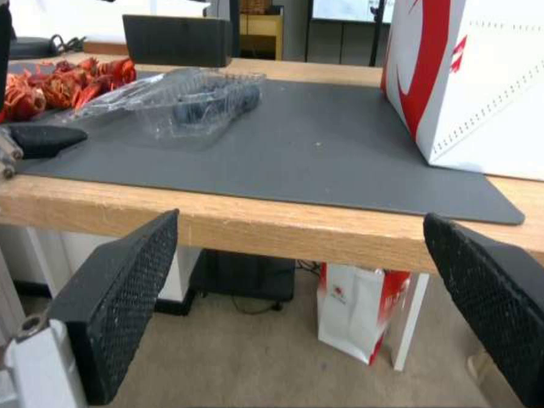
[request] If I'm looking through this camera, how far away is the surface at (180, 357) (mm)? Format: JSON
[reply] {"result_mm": 1060}
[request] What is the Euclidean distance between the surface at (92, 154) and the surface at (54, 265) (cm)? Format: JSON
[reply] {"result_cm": 104.0}
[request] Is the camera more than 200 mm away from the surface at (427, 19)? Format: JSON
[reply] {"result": true}
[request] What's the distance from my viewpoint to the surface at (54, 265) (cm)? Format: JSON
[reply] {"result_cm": 108.5}
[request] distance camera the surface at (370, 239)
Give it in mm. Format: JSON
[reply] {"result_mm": 203}
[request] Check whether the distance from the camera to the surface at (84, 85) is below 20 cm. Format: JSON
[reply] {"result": false}
